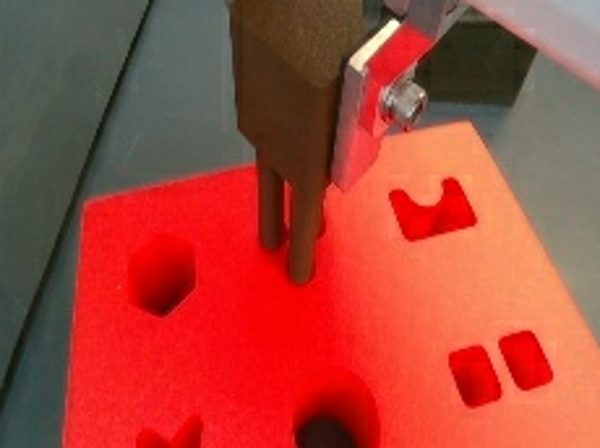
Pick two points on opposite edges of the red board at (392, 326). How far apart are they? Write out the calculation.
Physical size ≈ 23.3 cm
Edge pixels: (74, 326), (585, 326)
Size in pixels = 585 - 74 = 511 px
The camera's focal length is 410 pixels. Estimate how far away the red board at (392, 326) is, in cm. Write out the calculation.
Depth = focal length * physical size / size in pixels = 410 * 23.3 / 511 = 18.7 cm
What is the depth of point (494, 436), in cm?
16.2
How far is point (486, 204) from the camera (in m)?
0.22
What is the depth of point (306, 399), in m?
0.18
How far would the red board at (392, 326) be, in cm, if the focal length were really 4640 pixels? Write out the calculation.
Depth = focal length * physical size / size in pixels = 4640 * 23.3 / 511 = 211.6 cm
